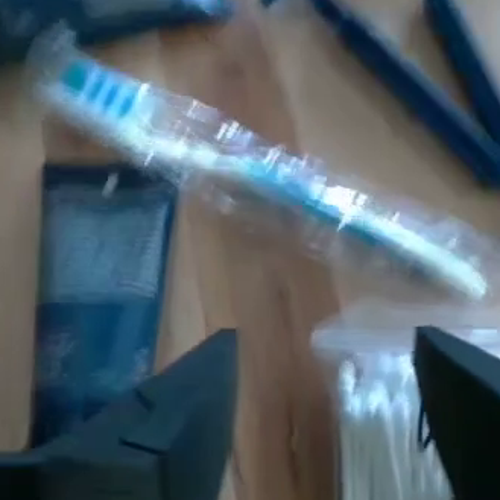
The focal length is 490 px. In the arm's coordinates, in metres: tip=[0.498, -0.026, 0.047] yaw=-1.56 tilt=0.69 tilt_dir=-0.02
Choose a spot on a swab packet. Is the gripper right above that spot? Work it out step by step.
Swab packet: pixel (383, 427)
Spot straight below the gripper: (316, 367)
Gap right in the image ≈ 0.017 m
Gap up in the image ≈ -0.018 m
Image right, in the arm's axes = (cos(yaw), sin(yaw)) = (cos(-1.56), sin(-1.56)) = (0.011, -1.000)
Image up, in the arm's axes = (-sin(yaw), cos(yaw)) = (1.000, 0.011)
Move = gap right × image right + gap up × image up = 0.017 × (0.011, -1.000) + (-0.018) × (1.000, 0.011) = (-0.018, -0.017) m
Target = tip + move = (0.498, -0.026) + (-0.018, -0.017) = (0.480, -0.043) m
Distance to move = √((-0.018)² + (-0.017)²) = 0.025 m
Lined up (within 0.02 m)? 0.025 ≥ 0.02, so no
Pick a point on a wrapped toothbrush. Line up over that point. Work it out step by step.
Wrapped toothbrush: pixel (278, 184)
Spot straight below the gripper: (316, 367)
Gap right in the image ≈ -0.013 m
Gap up in the image ≈ 0.058 m
Image right, in the arm's axes = (cos(yaw), sin(yaw)) = (cos(-1.56), sin(-1.56)) = (0.011, -1.000)
Image up, in the arm's axes = (-sin(yaw), cos(yaw)) = (1.000, 0.011)
Move = gap right × image right + gap up × image up = -0.013 × (0.011, -1.000) + 0.058 × (1.000, 0.011) = (0.058, 0.014) m
Target = tip + move = (0.498, -0.026) + (0.058, 0.014) = (0.556, -0.012) m
Distance to move = √(0.058² + 0.014²) = 0.060 m
Lined up before the move (within 0.02 m)? 0.060 ≥ 0.02, so no
